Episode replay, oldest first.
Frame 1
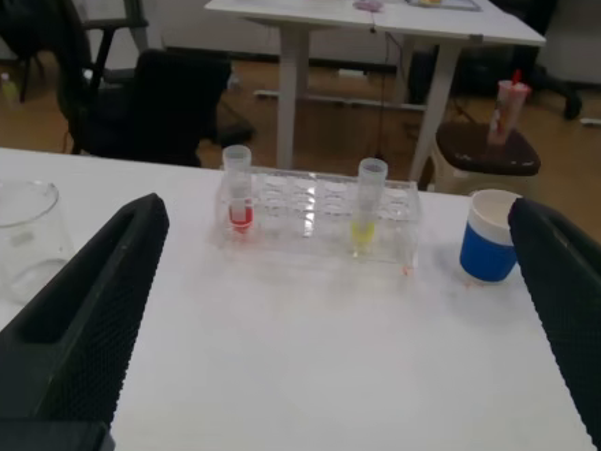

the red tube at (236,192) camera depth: 0.499 metres
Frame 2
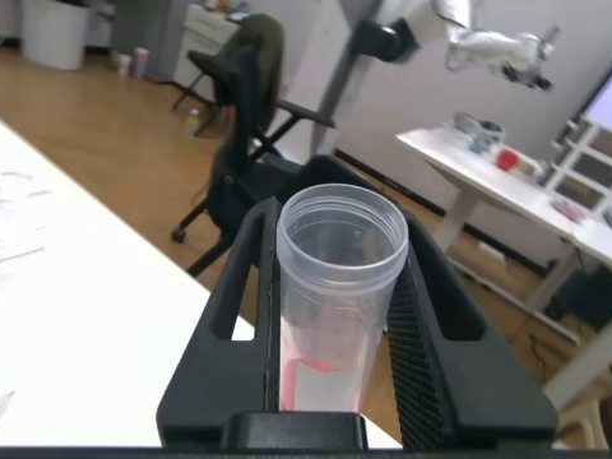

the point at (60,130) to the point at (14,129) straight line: 0.194 metres
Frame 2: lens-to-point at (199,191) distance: 2.015 metres
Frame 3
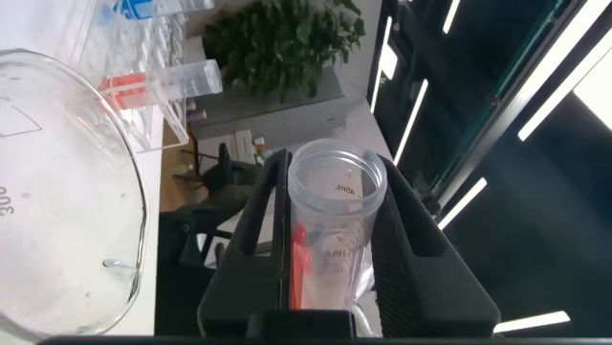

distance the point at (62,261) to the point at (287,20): 2.856 metres
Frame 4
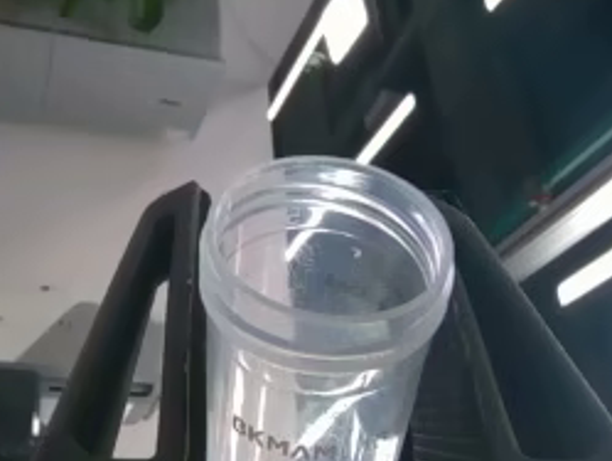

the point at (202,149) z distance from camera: 3.987 metres
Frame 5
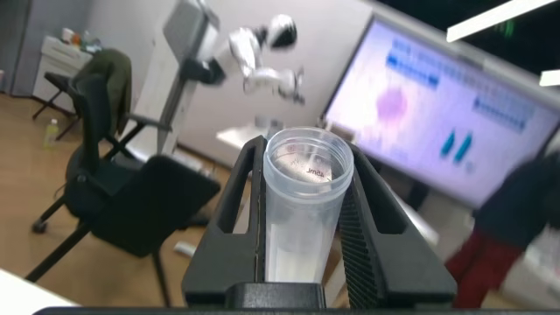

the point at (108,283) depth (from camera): 1.201 metres
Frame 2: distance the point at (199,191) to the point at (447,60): 1.233 metres
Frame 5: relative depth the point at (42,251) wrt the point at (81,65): -1.378 metres
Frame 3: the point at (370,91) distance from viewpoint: 4.444 metres
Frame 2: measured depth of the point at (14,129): 1.863 metres
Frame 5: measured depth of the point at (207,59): 1.887 metres
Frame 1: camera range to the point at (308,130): 2.408 metres
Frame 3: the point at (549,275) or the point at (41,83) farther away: the point at (549,275)
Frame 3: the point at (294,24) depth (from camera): 2.695 metres
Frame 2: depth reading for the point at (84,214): 0.445 metres
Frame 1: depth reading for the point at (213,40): 3.270 metres
